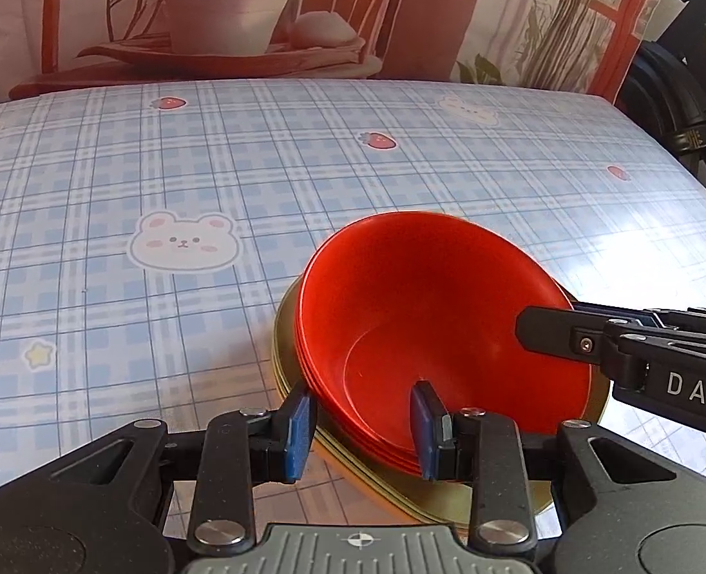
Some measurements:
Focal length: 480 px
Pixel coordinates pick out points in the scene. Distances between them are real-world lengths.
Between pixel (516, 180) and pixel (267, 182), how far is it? ~19.9 centimetres
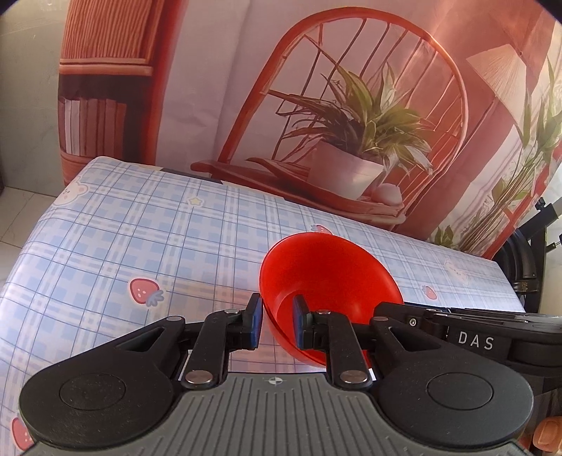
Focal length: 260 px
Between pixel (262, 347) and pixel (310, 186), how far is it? ~30.8 centimetres
